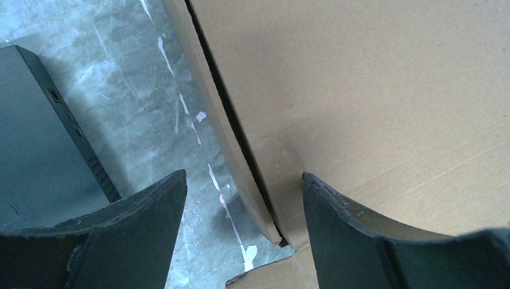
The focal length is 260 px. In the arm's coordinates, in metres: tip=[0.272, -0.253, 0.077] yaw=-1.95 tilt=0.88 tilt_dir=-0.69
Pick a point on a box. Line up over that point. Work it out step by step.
Box: at (355, 90)
Where the gripper would land: (243, 176)
Offset right in the image ≈ 0.059 m
Offset up in the image ≈ 0.051 m
Image right, in the arm's axes = (cos(yaw), sin(yaw)) = (cos(-1.95), sin(-1.95)) = (-0.370, -0.929)
Image up, in the arm's axes = (-sin(yaw), cos(yaw)) = (0.929, -0.370)
Move = offset right * image right + offset up * image up = 0.059 * (-0.370, -0.929) + 0.051 * (0.929, -0.370) = (0.026, -0.074) m
New position = tip + move = (0.272, -0.253) + (0.026, -0.074) = (0.298, -0.327) m
Distance to move = sqrt(0.026^2 + (-0.074)^2) = 0.078 m
Lined up to begin with (within 0.02 m)? 0.078 >= 0.02, so no
